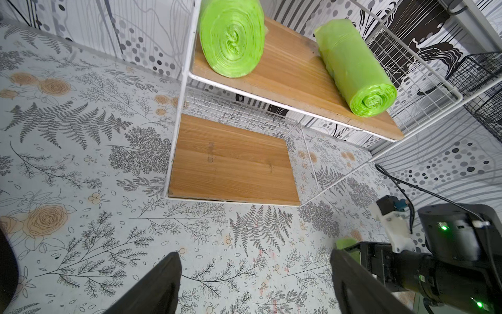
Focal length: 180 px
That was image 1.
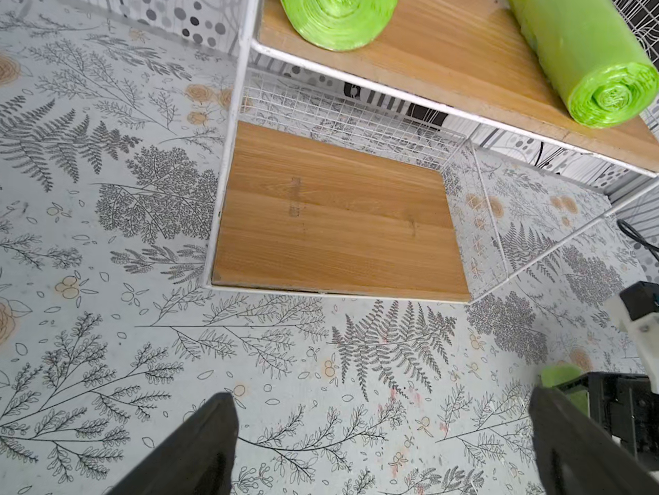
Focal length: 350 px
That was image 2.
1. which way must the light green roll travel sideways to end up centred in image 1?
left
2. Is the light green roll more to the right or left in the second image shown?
right
